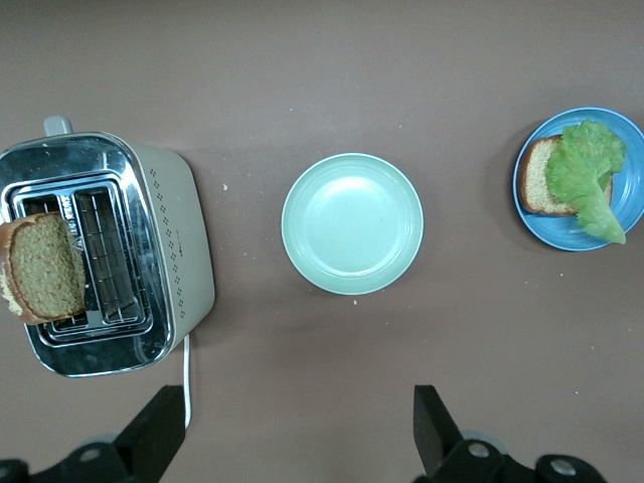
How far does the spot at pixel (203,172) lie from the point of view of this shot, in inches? 22.0 inches.
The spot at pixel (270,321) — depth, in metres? 0.587 metres.
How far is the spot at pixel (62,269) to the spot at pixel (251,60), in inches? 14.0 inches.
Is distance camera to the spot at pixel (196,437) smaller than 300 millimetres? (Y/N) N.
